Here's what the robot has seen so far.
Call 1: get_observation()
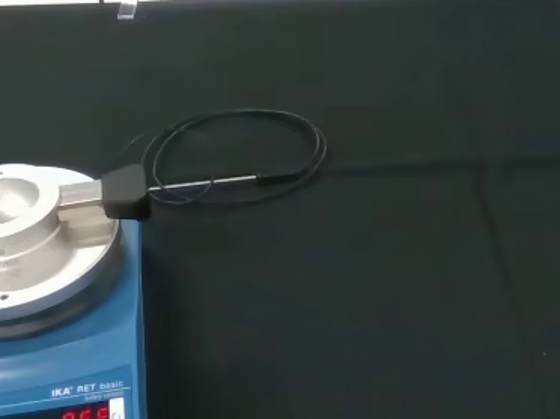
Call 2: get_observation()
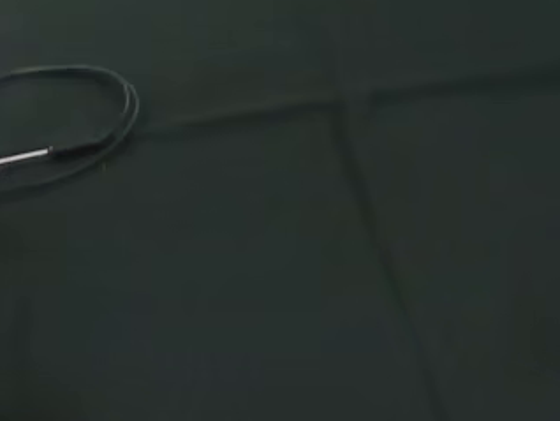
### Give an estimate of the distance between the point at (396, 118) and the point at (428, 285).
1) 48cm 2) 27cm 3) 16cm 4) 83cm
3) 16cm

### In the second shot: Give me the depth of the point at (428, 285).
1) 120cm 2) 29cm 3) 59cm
3) 59cm

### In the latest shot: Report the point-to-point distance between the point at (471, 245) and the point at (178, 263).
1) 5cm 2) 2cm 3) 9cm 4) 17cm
4) 17cm

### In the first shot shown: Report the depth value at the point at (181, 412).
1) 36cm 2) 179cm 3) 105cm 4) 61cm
4) 61cm

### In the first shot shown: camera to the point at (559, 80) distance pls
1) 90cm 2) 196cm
1) 90cm

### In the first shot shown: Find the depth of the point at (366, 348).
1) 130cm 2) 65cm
2) 65cm

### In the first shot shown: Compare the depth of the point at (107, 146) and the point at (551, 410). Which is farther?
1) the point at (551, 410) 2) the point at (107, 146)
2) the point at (107, 146)

